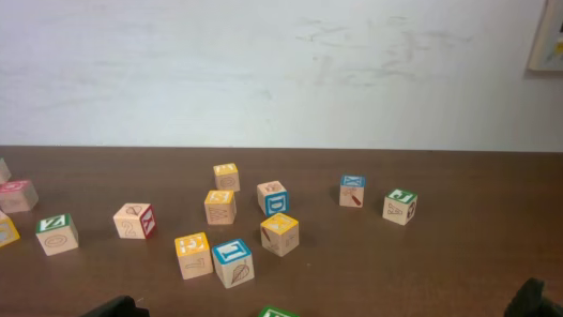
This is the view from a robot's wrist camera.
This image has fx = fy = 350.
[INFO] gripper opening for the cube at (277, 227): 4 centimetres
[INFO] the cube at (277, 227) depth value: 37 centimetres
